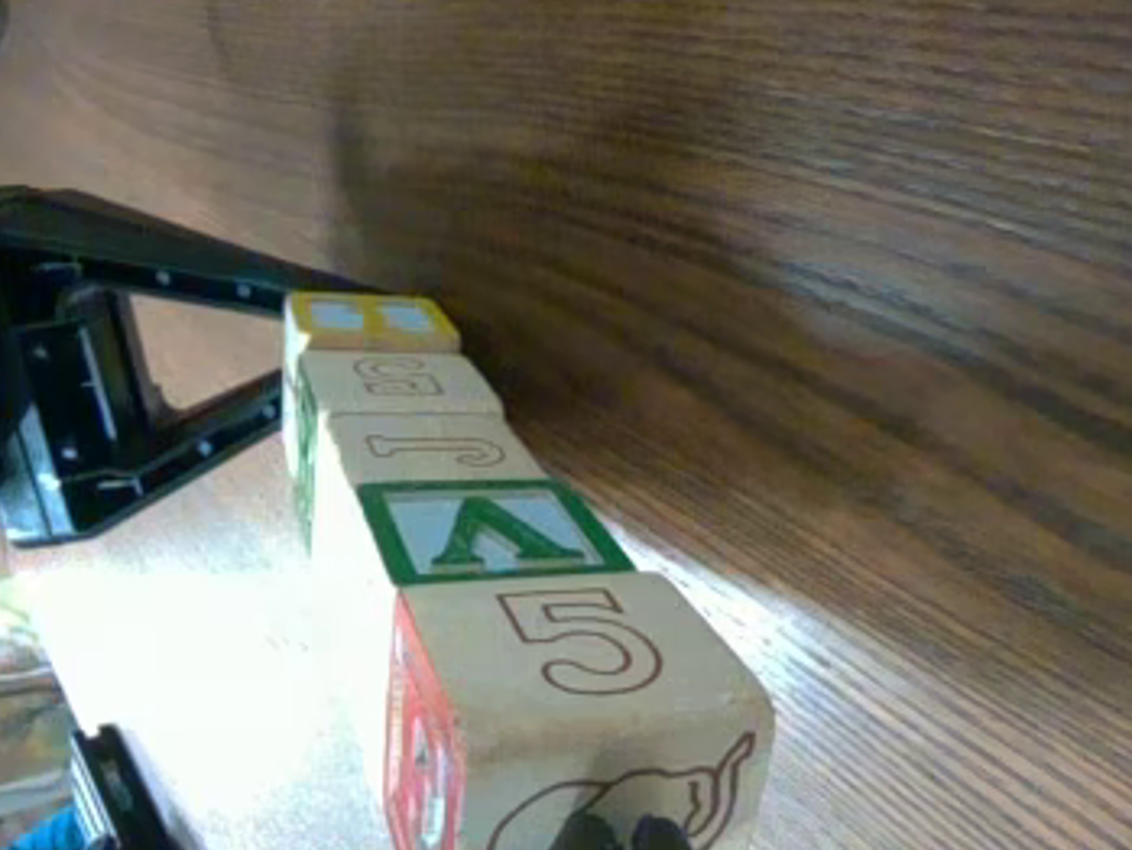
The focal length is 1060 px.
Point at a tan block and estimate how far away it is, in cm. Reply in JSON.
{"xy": [575, 705], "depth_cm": 9.4}
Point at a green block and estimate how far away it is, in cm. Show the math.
Position in the image: (462, 530)
Endpoints: (373, 535), (603, 526)
Apparent size = sqrt((603 - 373)^2 + (535 - 526)^2) = 230 px
Physical size ≈ 2.8 cm
Distance = focal length * physical size / apparent size = 1060 * 2.8 / 230 = 12.9 cm
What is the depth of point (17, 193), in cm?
22.0
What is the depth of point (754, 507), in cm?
15.4
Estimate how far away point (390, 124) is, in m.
0.23
